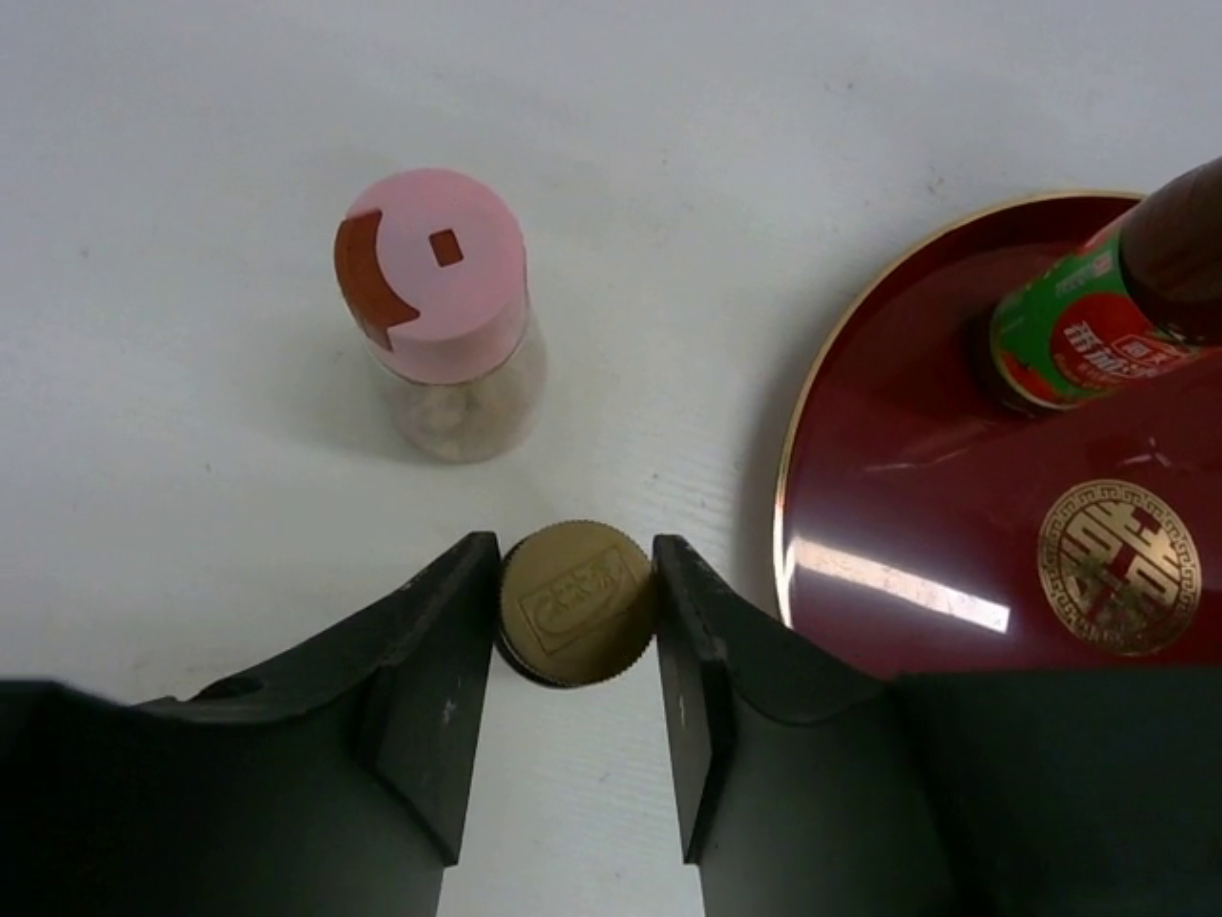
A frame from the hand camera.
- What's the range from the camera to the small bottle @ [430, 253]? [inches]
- That's 7.2 inches.
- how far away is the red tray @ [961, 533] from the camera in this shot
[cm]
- The red tray @ [961, 533] sits about 29.0 centimeters away.
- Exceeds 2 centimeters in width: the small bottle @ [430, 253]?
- yes
